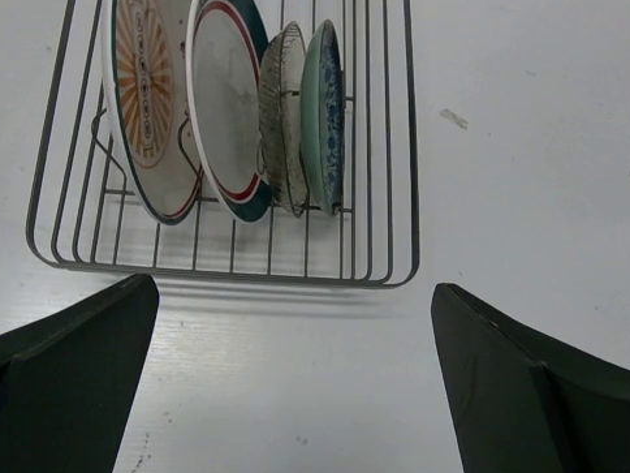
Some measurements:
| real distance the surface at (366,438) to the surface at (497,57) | 41.2 cm. |
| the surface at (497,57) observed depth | 55.0 cm. |
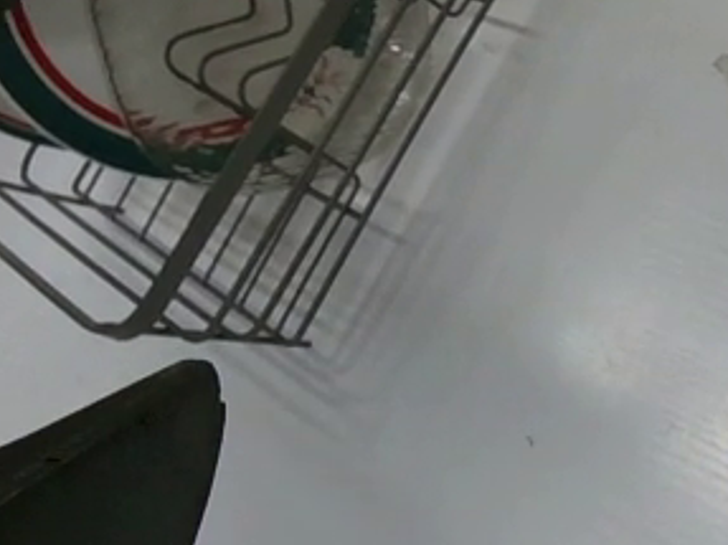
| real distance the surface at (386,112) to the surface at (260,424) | 15.0 cm. |
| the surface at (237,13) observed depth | 44.4 cm. |
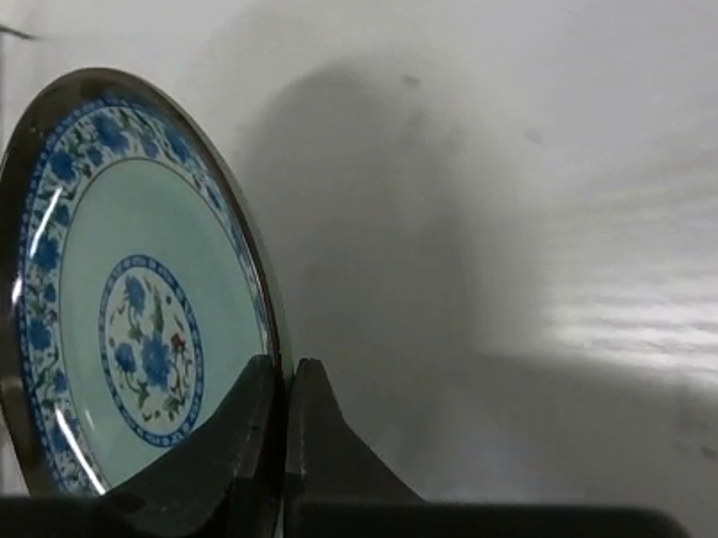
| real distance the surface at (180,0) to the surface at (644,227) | 21.6 cm. |
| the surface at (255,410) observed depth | 10.7 cm. |
